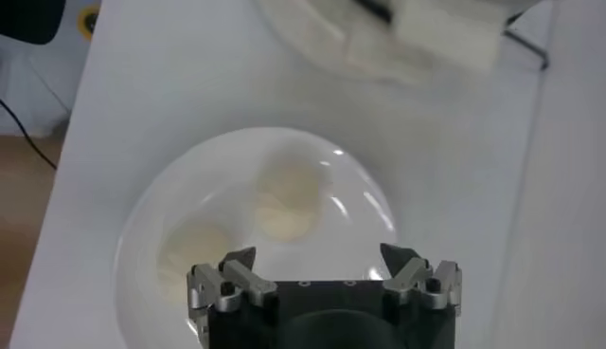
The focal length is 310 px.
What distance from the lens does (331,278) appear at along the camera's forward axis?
14.98 inches

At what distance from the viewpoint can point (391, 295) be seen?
154 millimetres

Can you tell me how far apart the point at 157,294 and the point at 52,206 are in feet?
0.436

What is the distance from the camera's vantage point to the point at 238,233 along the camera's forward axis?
1.133ft

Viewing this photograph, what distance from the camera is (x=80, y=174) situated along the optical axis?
0.305m

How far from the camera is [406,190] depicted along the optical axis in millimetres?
413

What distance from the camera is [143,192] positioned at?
0.323 m

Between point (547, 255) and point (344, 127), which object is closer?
point (344, 127)

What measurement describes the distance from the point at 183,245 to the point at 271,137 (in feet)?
0.481

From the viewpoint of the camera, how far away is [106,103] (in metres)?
0.311

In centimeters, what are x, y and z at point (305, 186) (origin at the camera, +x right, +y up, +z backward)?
(0.0, -0.7, -36.2)

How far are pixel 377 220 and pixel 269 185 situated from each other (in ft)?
0.452

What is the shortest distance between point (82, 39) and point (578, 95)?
1008mm

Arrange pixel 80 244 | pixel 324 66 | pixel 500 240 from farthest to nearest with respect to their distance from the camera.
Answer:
1. pixel 500 240
2. pixel 324 66
3. pixel 80 244

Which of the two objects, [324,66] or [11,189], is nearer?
[324,66]

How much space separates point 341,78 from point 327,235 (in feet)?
0.631

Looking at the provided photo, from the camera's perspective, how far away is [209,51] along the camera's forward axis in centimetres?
33.9

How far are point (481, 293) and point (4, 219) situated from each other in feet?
3.908

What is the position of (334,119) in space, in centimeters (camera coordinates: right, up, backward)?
(3.6, 7.3, -38.2)

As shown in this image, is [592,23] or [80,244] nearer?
[80,244]

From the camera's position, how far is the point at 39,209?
2.946 feet

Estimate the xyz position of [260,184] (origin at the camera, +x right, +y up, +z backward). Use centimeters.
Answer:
(-4.9, -0.5, -34.8)

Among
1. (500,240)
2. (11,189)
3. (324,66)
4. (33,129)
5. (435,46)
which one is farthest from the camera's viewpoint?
(11,189)
